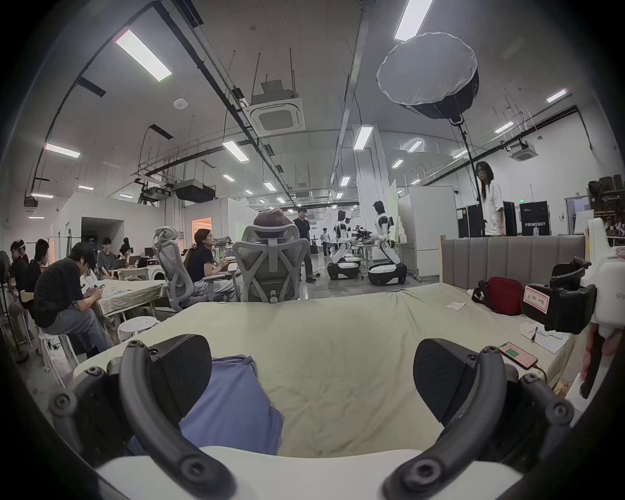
Has the spot at pixel [315, 167] got more than 3.1 m of space between it and the camera? Yes or no?
=> yes
Has the spot at pixel [444, 190] got more than 2 m of space between it and the camera? Yes or no?
=> yes
Has the spot at pixel [420, 237] got more than 6 m of space between it and the camera? Yes or no?
=> no
Has the spot at pixel [342, 255] got more than 10 m of space between it and the camera? Yes or no?
=> no
